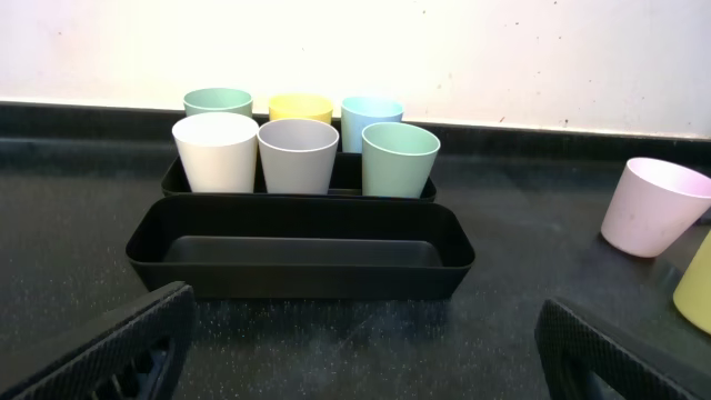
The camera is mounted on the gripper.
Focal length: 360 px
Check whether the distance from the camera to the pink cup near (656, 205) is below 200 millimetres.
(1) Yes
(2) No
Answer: 2
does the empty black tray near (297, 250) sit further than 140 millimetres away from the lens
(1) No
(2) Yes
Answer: 2
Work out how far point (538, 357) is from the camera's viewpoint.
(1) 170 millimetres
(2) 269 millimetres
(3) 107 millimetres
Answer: 2
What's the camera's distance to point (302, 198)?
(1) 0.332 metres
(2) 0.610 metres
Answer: 1
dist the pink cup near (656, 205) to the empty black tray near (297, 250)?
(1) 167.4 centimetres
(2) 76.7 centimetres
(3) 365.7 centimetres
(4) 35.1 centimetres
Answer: 4
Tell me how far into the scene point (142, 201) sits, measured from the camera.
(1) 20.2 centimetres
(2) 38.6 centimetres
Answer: 2
